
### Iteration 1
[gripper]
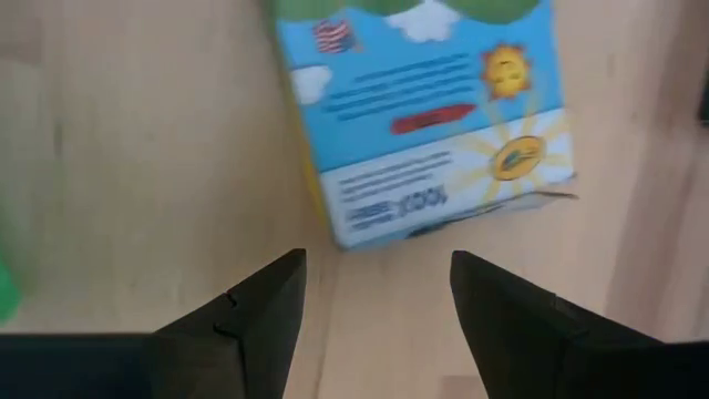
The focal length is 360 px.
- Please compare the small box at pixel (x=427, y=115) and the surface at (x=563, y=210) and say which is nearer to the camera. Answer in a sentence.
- That's the small box at pixel (x=427, y=115).

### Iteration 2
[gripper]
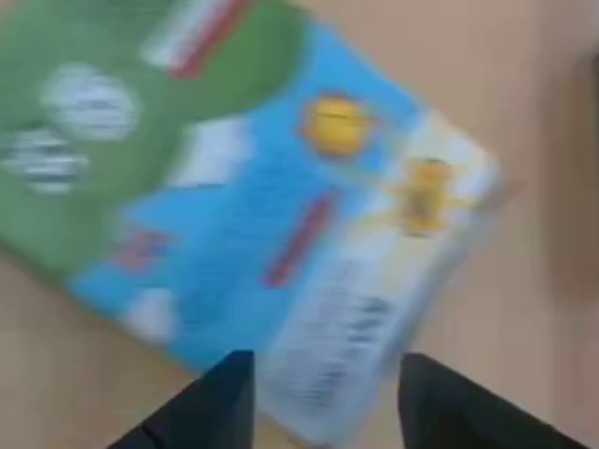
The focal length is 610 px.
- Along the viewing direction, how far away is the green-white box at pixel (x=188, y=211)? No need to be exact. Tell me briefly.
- About 5 inches from the camera.
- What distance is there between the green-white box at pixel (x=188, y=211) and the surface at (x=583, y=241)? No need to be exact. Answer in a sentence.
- I get 4 inches.
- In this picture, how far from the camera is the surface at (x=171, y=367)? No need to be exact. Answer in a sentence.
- That's 5 inches.

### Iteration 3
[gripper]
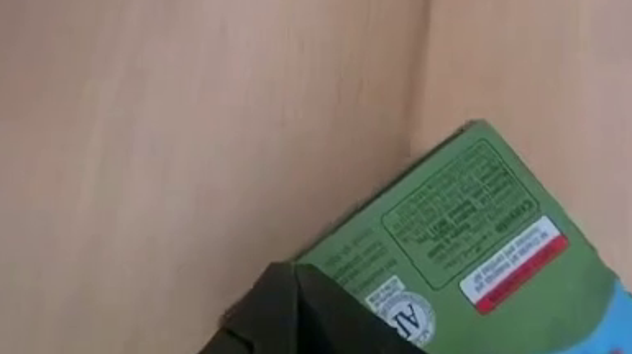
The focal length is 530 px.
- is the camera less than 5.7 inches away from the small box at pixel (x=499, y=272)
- Yes
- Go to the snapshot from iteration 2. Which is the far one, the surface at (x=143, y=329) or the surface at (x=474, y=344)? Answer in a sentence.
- That would be the surface at (x=474, y=344).
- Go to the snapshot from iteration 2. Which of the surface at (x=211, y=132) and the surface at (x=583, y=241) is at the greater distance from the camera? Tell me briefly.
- Probably the surface at (x=583, y=241).
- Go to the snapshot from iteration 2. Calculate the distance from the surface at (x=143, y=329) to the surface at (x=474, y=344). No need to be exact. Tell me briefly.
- 3 inches
